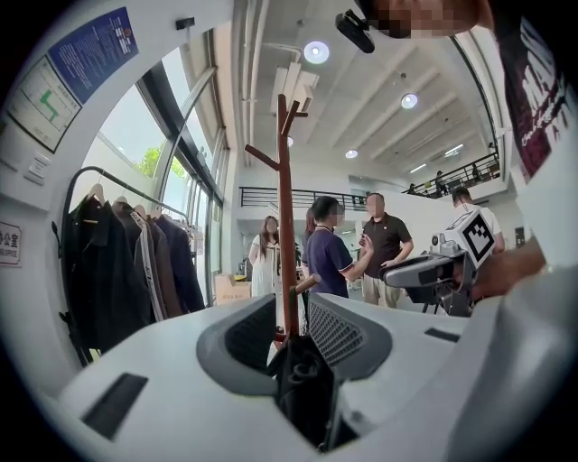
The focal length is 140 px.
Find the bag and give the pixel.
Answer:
[302,383]

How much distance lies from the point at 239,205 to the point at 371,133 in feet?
18.969

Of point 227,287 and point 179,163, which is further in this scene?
point 227,287

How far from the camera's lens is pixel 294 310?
0.777 ft

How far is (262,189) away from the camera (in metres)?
5.103

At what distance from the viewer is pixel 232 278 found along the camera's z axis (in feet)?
9.070

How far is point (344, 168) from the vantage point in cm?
550.6

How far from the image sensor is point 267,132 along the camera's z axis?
4115 millimetres

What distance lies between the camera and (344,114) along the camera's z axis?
11.832ft

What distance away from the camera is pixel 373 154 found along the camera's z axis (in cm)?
543.6

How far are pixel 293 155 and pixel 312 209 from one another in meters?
5.047

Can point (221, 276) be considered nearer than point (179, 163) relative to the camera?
No

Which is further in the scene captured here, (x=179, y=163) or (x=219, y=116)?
(x=219, y=116)

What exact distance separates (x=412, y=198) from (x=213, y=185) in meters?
6.314

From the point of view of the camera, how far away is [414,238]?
3767 millimetres

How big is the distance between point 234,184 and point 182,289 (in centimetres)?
395.0

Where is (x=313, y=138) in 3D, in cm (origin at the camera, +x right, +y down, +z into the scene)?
(91.2, -360.9, 481.4)

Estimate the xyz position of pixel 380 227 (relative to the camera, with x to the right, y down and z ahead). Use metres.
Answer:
(0.883, -0.010, 1.202)
